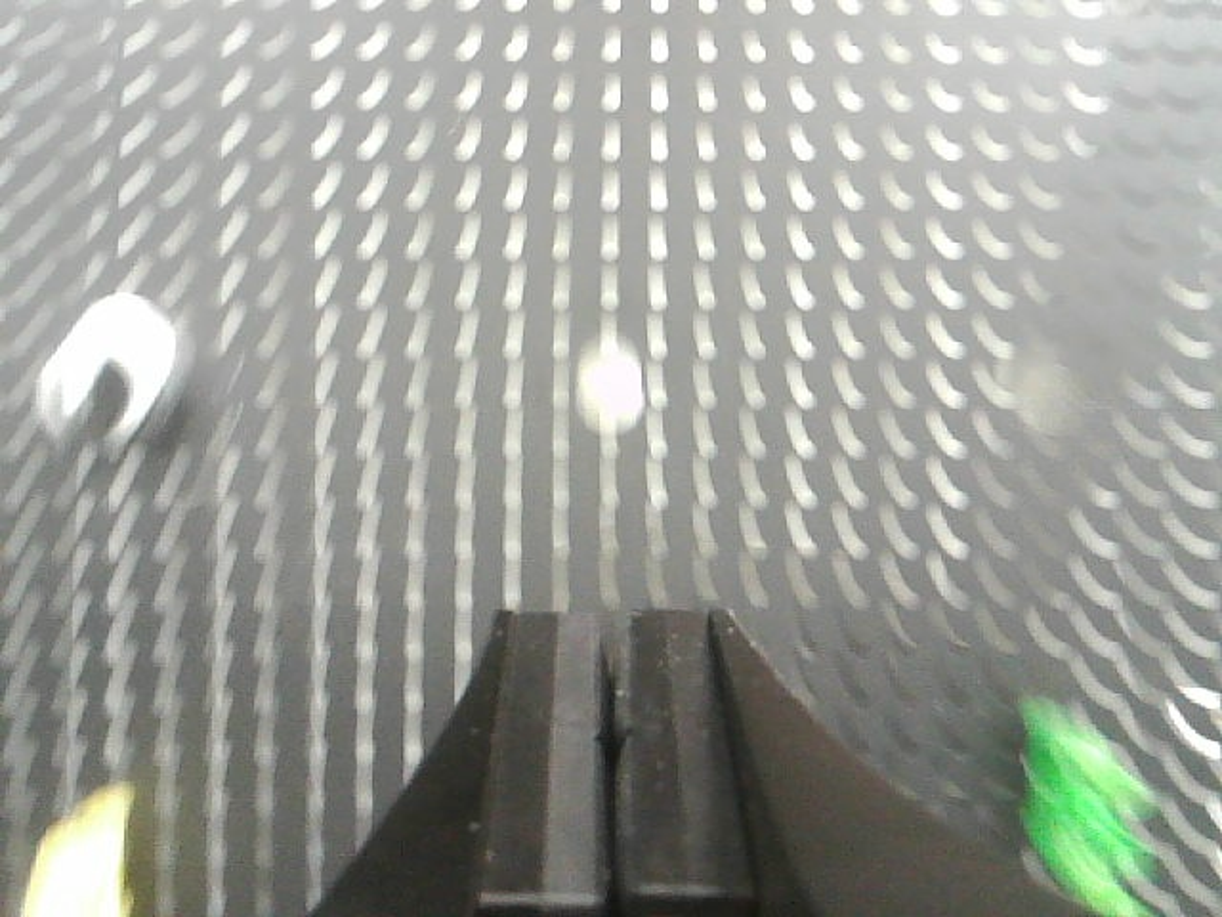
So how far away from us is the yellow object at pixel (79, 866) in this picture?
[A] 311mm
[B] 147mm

A

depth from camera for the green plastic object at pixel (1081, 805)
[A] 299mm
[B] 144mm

A

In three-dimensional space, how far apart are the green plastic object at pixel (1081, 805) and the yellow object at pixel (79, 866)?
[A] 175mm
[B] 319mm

B

